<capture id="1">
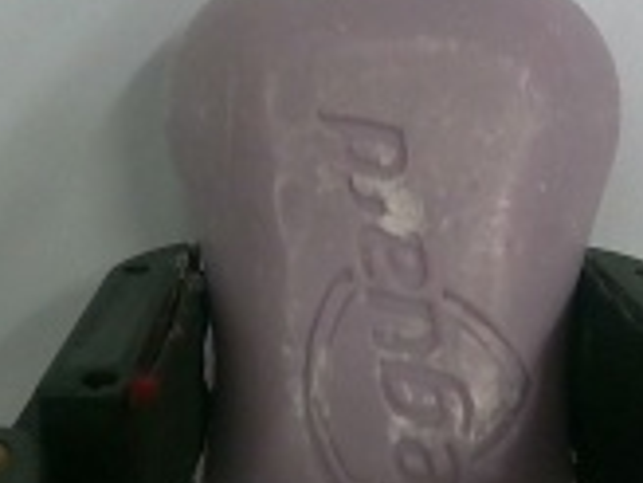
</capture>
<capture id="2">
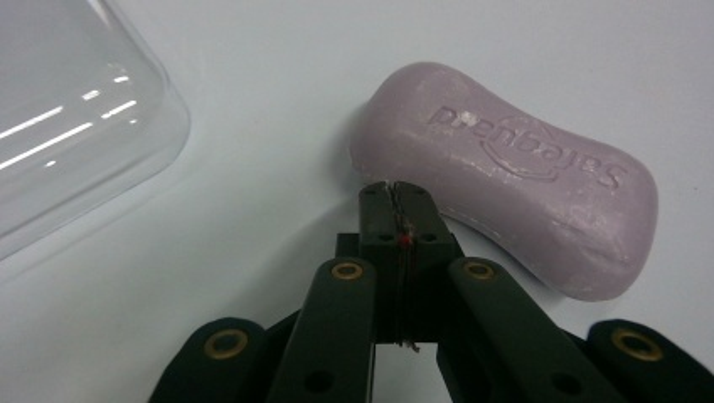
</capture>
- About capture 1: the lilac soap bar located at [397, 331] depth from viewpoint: 8.1 cm.
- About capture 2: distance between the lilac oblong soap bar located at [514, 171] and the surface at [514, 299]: 5.0 cm.
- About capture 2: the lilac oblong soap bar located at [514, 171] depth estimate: 10.4 cm.
